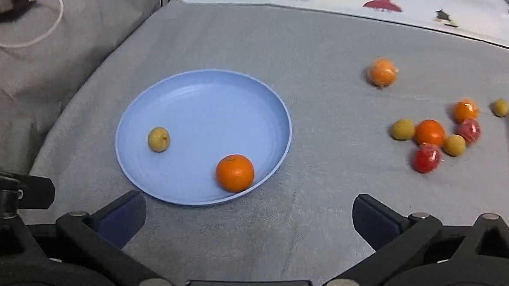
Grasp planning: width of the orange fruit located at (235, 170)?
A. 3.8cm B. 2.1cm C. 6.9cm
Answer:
A
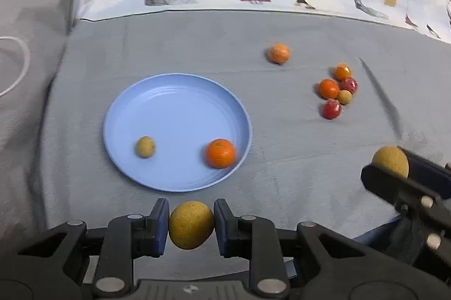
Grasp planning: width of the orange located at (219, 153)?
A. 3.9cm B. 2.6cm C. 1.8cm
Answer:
A
